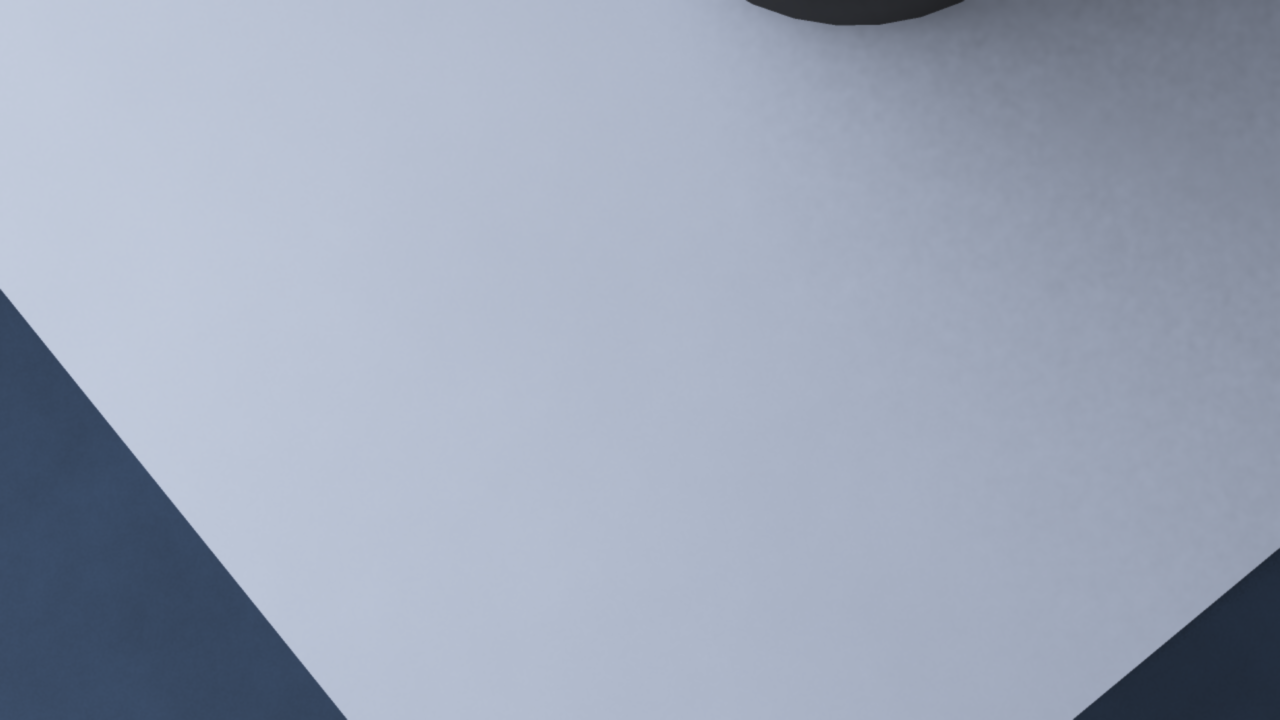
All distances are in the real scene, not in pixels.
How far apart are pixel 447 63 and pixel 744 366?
7.6 cm

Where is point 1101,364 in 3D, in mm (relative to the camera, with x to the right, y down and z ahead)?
(81, 1, 696)

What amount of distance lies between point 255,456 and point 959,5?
0.149m

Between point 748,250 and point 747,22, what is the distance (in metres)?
0.041

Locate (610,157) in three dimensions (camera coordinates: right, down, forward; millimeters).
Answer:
(-5, -36, 701)

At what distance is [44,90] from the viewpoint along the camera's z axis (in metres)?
0.702

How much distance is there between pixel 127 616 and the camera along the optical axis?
0.970 meters

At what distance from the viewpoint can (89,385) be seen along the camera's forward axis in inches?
27.39

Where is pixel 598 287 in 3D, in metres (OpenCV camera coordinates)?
(-0.007, -0.013, 0.698)

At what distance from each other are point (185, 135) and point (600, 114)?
0.243 feet

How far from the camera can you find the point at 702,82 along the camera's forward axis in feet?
2.304

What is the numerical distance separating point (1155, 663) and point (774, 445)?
299mm

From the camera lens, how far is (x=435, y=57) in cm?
70.3

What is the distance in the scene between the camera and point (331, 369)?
69.6cm

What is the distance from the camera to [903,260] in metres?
0.698

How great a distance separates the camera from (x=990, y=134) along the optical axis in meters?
0.701

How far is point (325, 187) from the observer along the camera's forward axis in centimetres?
70.0

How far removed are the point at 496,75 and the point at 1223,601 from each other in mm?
336
